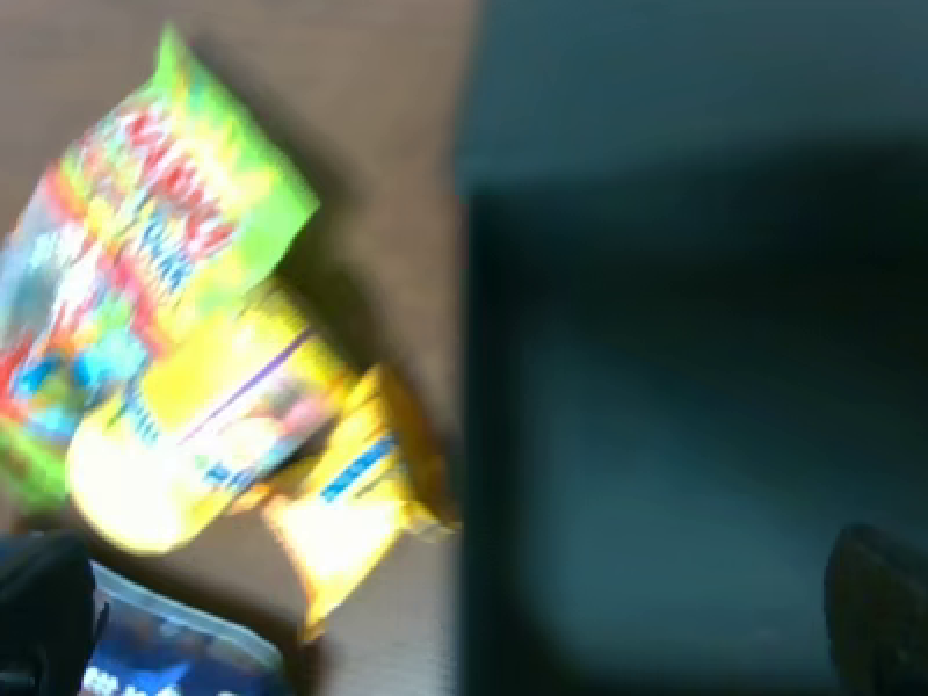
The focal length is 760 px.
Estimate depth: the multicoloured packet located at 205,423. approx. 24.9 centimetres
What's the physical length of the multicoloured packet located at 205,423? approx. 9.9 centimetres
